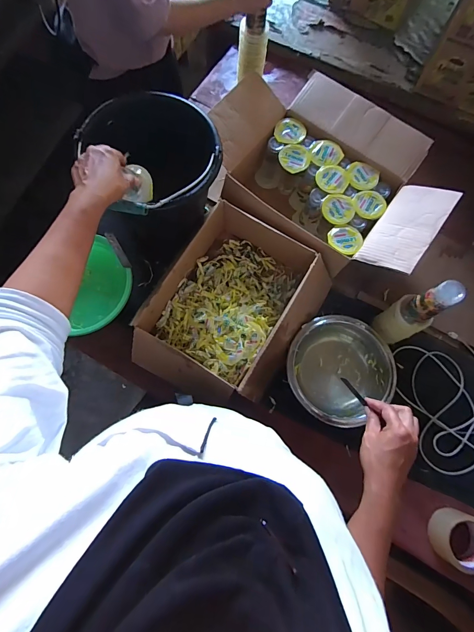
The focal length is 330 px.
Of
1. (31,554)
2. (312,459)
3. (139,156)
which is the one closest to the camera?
(31,554)

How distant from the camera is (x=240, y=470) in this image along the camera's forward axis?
0.278m

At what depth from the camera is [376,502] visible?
0.440 meters

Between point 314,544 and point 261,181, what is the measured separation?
0.808m

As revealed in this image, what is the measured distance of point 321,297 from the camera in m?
0.747

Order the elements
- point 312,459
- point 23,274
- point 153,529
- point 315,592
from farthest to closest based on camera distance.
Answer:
1. point 312,459
2. point 23,274
3. point 315,592
4. point 153,529

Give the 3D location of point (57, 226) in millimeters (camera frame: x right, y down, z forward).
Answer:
(-232, -116, 416)

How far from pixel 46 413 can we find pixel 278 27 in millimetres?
1220

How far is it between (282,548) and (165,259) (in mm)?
697

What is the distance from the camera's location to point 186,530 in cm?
21.2

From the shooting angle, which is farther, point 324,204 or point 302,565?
point 324,204

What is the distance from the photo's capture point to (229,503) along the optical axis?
0.243 m

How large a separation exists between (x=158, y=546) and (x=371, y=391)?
612 mm

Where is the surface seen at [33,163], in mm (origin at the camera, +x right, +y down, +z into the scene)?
(-903, -675, 1420)

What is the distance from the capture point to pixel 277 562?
0.752 ft

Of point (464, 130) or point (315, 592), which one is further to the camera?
point (464, 130)

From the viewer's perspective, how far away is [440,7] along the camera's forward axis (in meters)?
1.011

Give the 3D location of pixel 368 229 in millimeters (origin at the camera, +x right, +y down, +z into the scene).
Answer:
(293, -195, 737)

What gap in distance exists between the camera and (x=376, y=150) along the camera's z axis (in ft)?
2.445

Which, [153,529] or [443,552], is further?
[443,552]

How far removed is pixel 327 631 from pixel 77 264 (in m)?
0.440

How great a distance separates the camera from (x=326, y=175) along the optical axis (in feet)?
2.457

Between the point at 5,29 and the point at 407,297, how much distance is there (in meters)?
1.466
